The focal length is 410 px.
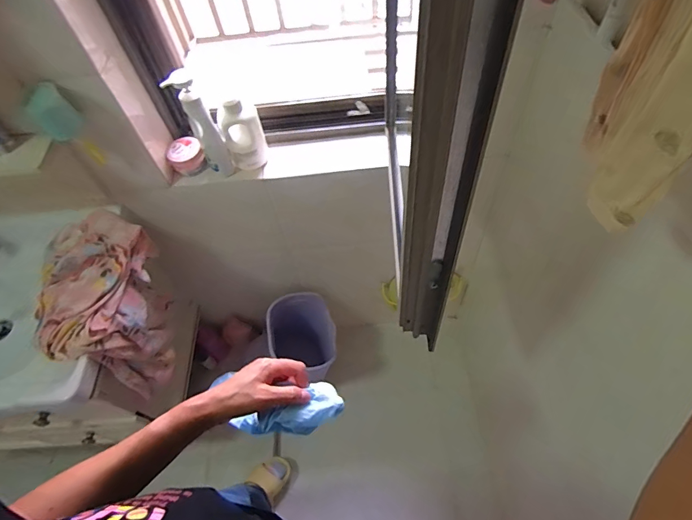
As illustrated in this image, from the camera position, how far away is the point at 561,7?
0.705m

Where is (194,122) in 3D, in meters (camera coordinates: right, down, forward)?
(-0.330, -0.298, 0.892)

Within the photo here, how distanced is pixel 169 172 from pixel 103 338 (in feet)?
1.387

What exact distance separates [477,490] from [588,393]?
911mm

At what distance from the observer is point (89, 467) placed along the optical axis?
433 mm

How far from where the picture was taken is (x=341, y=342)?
1.901 metres

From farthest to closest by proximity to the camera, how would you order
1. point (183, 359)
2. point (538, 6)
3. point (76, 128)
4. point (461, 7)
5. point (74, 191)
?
point (183, 359)
point (74, 191)
point (76, 128)
point (538, 6)
point (461, 7)

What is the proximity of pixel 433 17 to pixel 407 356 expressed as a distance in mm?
1643

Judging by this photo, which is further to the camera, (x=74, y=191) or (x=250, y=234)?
(x=250, y=234)

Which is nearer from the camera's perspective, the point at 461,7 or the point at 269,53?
the point at 461,7

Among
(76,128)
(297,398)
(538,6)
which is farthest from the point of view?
(76,128)

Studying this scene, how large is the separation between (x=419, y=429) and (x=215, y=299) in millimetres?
992

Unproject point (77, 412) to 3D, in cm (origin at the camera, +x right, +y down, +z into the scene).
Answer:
(-72.4, 41.2, 110.6)

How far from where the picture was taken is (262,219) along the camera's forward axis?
61.37 inches

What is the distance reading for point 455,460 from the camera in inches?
62.35

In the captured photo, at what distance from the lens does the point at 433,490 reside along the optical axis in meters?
1.605

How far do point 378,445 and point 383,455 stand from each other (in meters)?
0.043

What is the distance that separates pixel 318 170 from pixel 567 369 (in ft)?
2.338

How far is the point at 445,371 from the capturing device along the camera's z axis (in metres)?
1.702

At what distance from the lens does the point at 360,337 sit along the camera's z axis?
1.873m

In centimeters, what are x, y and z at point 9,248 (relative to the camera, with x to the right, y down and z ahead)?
(-88.1, -2.9, 107.4)

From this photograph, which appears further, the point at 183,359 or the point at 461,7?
the point at 183,359

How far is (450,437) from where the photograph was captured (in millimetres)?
1627
